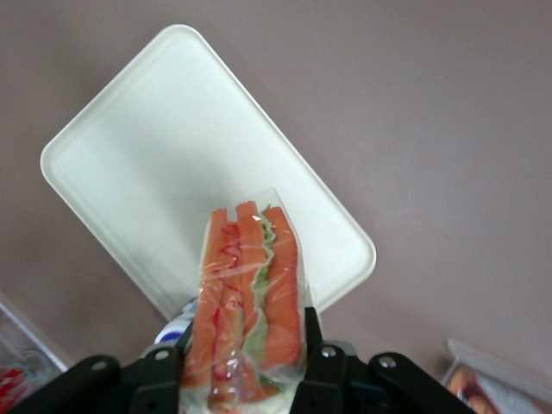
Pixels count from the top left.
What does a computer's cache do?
It keeps frequently used data close at hand so it can be accessed faster.

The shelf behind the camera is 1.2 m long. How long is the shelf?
1.2 m

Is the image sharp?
Slightly soft and grainy

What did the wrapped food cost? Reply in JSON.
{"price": null, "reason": "can't tell from the photo"}

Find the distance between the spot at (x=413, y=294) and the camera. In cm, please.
41.8 centimetres

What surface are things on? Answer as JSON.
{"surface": "plain, smooth, greyish-brown"}

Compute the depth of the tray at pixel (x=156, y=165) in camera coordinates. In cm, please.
41.6 centimetres

